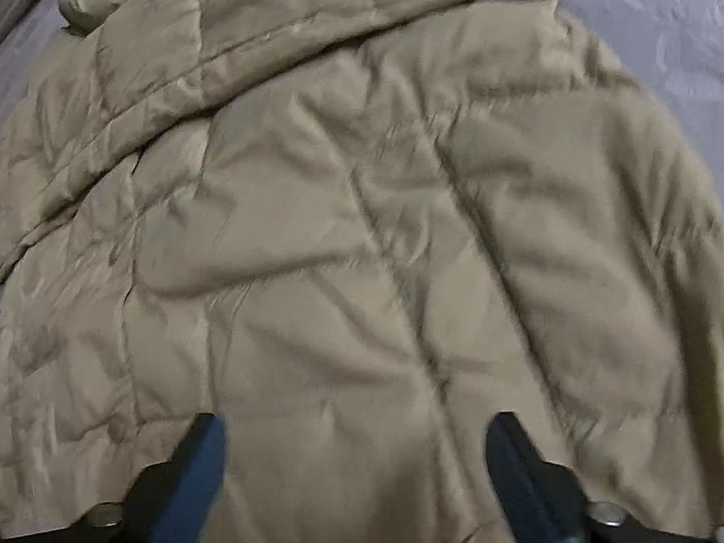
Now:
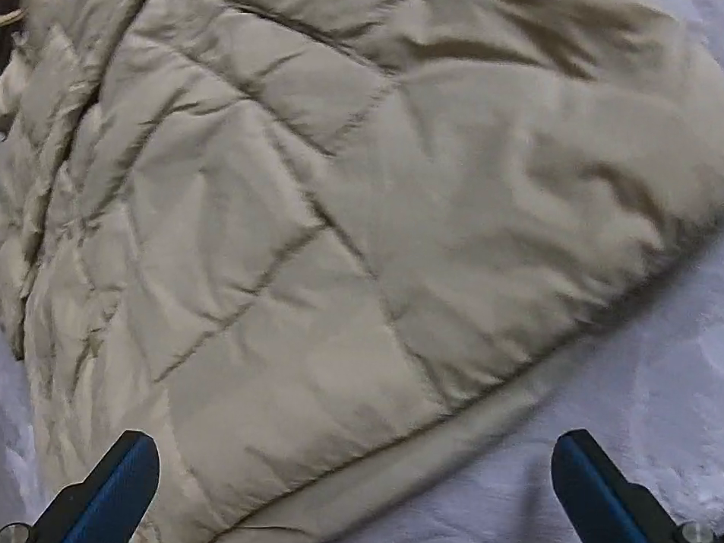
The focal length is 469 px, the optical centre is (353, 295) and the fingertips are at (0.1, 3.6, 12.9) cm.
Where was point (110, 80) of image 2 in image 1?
[236, 119]
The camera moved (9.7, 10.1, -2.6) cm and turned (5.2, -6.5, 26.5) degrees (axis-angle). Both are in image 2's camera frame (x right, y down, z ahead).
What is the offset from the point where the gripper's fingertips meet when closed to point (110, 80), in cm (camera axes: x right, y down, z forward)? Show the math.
Match in image 1: (236, 119)
Lens distortion: too large to triangulate
Estimated depth ≈ 24.2 cm
Right of the camera ≈ -15.2 cm
Down from the camera ≈ -13.4 cm
Offset = (right, down, depth) - fingertips = (-15.2, -13.4, 24.2) - (0.1, 3.6, 12.9) = (-15.3, -17.0, 11.3) cm
Is that point where the fingertips would close? no
